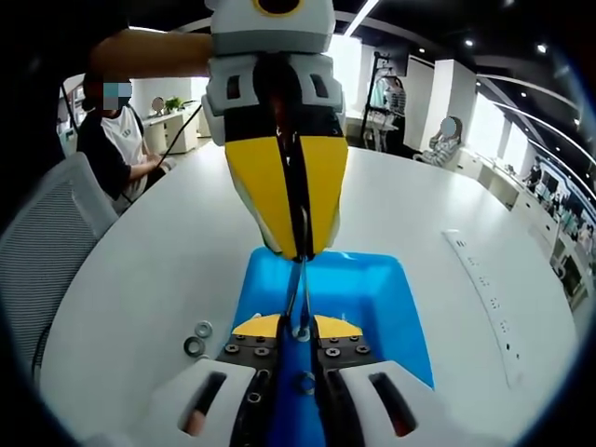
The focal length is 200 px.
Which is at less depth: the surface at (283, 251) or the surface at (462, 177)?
Should be the surface at (283, 251).
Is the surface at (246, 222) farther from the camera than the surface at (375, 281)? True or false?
true
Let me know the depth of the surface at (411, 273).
Roughly 0.205 m from the viewpoint.
